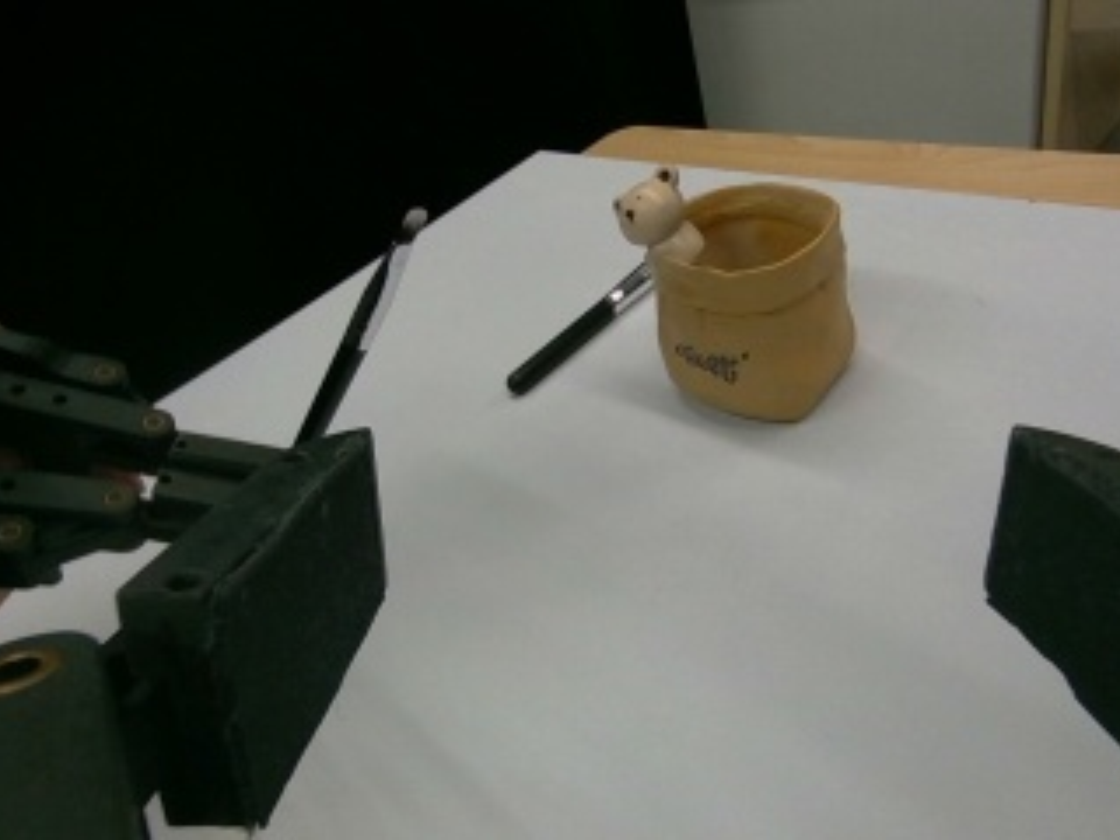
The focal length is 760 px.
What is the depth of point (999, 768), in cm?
20.2
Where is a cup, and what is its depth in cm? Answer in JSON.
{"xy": [754, 299], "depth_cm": 28.3}
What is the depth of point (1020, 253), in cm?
36.7
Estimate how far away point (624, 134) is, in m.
0.687
